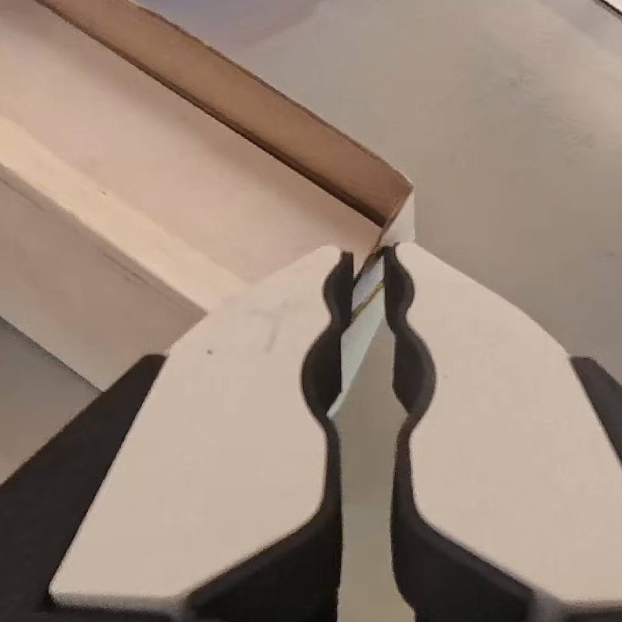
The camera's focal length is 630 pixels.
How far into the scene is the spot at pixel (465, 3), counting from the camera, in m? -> 0.466 meters
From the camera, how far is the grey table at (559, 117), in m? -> 0.402 meters
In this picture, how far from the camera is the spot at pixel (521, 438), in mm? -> 79 millimeters
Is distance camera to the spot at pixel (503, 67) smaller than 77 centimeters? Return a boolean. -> true
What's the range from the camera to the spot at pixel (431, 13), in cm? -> 44.9 centimeters
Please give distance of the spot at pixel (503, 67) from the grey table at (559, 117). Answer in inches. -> 2.2 inches
